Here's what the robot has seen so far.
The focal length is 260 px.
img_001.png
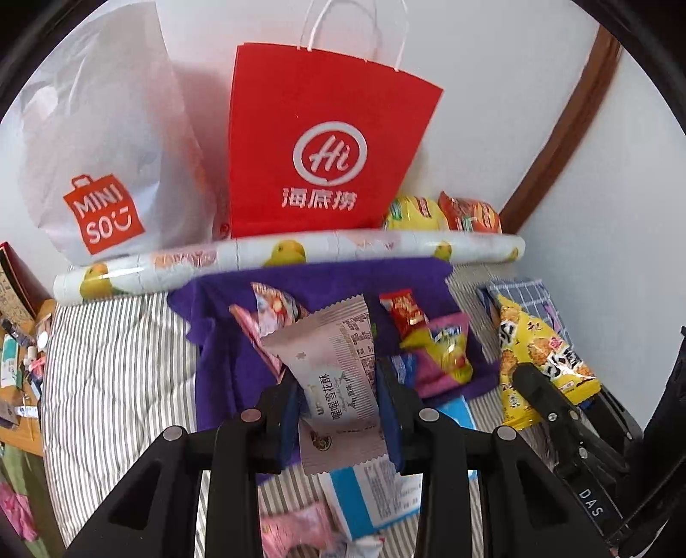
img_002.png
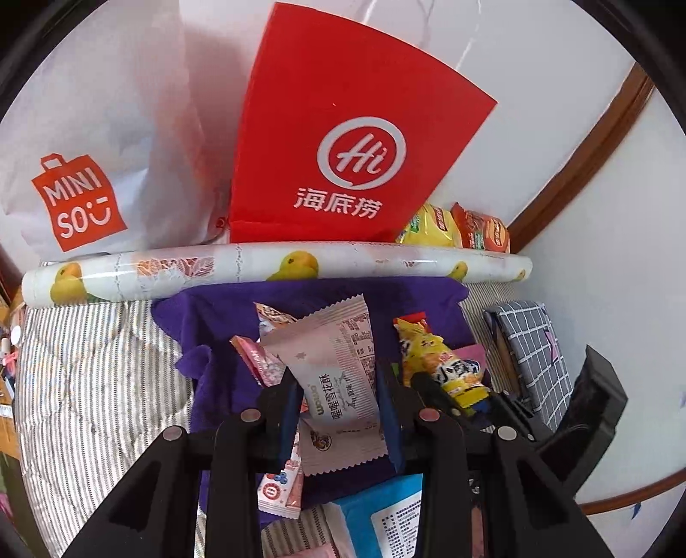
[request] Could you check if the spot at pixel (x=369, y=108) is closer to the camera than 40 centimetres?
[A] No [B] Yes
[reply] [B] Yes
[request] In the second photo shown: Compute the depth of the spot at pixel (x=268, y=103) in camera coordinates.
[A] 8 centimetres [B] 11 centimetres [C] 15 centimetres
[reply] [C] 15 centimetres
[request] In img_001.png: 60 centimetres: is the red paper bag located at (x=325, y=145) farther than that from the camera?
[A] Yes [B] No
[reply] [B] No
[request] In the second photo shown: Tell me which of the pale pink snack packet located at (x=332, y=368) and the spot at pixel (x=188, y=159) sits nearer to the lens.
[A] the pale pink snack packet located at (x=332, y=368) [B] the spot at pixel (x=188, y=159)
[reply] [A] the pale pink snack packet located at (x=332, y=368)
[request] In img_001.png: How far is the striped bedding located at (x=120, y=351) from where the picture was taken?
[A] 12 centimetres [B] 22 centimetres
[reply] [B] 22 centimetres
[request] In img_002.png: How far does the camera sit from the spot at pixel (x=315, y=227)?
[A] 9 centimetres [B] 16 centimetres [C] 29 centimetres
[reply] [C] 29 centimetres
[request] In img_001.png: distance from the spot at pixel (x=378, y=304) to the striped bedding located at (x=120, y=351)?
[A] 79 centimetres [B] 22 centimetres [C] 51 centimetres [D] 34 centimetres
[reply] [D] 34 centimetres
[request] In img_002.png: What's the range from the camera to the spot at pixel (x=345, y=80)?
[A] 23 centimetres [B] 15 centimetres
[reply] [B] 15 centimetres
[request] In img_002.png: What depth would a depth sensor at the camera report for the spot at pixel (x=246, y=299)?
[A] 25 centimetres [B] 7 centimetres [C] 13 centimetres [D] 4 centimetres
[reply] [A] 25 centimetres
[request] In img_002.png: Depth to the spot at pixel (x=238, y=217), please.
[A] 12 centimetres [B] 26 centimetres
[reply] [B] 26 centimetres
